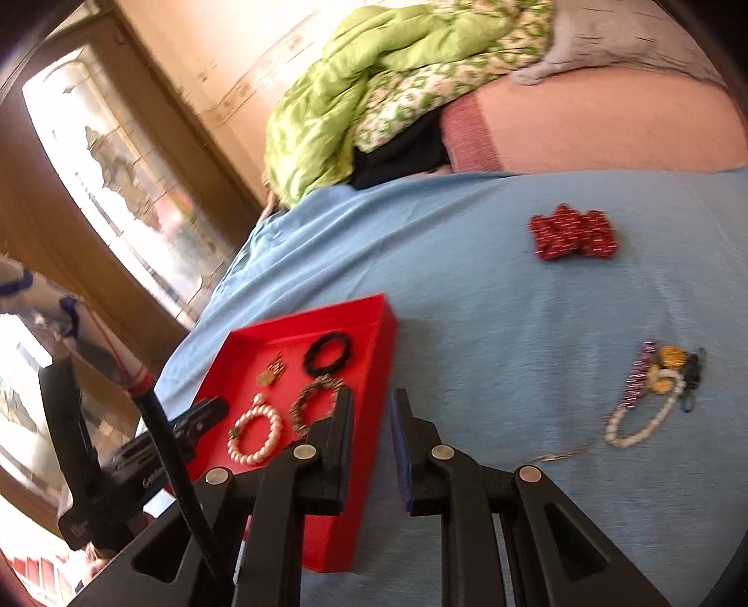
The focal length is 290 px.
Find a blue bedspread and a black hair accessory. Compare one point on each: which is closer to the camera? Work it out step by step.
Blue bedspread: at (515, 350), depth ≈ 20.2 cm
Black hair accessory: at (336, 335), depth ≈ 29.5 cm
Comparison: 20.2 < 29.5
Closer to the camera: blue bedspread
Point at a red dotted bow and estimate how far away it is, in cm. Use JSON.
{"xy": [564, 232], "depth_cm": 21.6}
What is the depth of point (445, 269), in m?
0.31
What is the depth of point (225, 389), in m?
0.34
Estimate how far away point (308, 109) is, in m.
0.52
